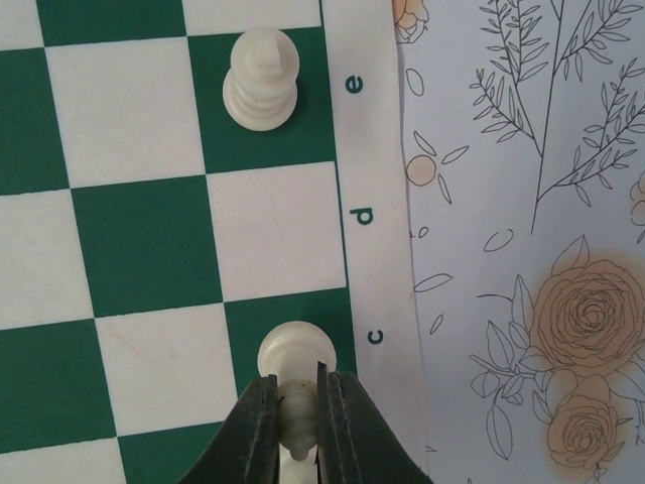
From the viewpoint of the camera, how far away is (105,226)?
4.60 inches

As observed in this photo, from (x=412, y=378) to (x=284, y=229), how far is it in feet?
0.206

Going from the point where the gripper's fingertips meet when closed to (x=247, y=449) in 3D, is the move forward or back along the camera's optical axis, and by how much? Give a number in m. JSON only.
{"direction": "back", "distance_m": 0.033}

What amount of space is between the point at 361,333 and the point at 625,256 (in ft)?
0.300

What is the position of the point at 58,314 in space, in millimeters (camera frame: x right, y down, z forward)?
(-75, 20, 118)

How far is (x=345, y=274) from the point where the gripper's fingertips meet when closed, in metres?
0.045

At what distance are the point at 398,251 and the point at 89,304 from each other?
9.2cm

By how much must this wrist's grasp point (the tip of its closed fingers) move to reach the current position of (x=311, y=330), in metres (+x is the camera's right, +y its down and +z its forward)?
(0.001, -0.011, 0.022)

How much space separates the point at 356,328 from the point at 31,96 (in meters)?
0.111

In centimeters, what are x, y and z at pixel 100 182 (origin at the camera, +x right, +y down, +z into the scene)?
(-6.1, -1.6, 11.5)

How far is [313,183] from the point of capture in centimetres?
12.5

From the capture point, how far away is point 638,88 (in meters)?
0.140

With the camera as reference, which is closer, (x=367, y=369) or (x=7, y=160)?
(x=7, y=160)

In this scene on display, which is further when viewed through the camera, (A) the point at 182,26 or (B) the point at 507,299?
(B) the point at 507,299

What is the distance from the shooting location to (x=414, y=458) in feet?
0.470

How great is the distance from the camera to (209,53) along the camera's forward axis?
0.116 m

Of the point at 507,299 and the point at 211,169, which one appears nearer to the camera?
the point at 211,169

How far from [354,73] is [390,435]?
0.095m

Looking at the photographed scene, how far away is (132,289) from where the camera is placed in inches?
4.73

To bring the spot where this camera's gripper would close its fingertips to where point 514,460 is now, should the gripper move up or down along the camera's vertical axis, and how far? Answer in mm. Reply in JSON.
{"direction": "down", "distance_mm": 40}

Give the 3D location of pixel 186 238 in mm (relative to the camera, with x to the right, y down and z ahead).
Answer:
(-39, -1, 121)

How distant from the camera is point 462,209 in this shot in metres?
0.135

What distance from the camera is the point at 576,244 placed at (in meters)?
0.143

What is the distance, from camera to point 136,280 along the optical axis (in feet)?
0.394

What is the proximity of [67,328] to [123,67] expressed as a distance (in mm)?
74
